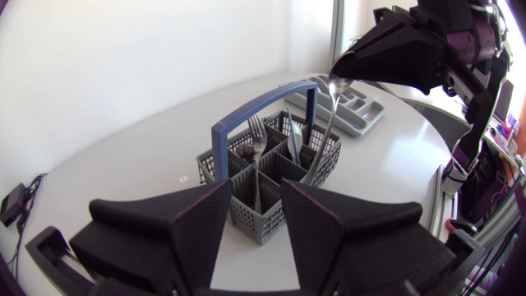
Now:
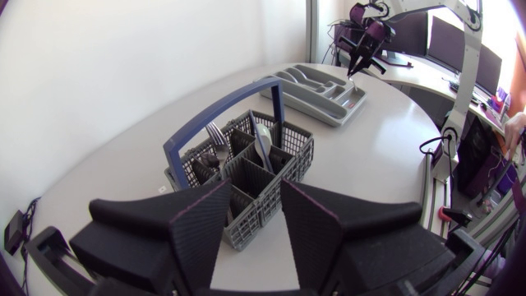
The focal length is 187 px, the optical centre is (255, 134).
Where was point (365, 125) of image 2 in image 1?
[382, 138]
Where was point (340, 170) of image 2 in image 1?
[358, 177]
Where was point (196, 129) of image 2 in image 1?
[247, 116]
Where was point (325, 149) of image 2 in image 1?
[345, 156]
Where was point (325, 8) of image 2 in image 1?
[350, 23]
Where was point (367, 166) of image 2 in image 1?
[383, 175]
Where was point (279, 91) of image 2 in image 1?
[314, 94]
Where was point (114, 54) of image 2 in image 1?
[145, 42]
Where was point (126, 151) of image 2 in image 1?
[147, 139]
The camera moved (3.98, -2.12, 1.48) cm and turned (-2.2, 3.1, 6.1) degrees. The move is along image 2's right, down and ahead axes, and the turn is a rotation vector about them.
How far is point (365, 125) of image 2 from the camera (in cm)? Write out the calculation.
Same point in image 1: (382, 138)
Lens distortion: too large to triangulate
Estimated depth ≈ 50.9 cm
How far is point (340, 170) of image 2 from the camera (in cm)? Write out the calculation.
Same point in image 1: (358, 177)
Lens distortion: too large to triangulate
Estimated depth ≈ 38.9 cm
